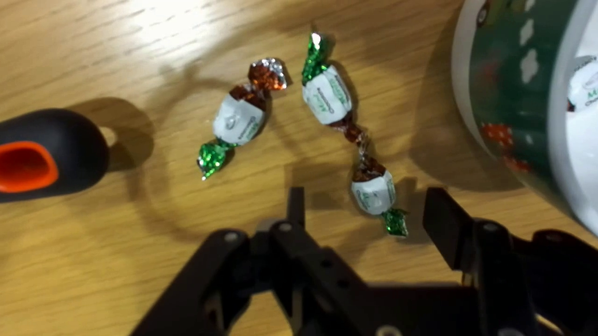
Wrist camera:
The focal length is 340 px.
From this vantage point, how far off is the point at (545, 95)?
8.5 centimeters
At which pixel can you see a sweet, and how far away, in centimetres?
(586, 87), 14.8 centimeters
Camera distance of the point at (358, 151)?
17.5 centimeters
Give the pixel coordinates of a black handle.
(51, 154)
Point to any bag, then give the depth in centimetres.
I can't tell, because I don't see any bag.
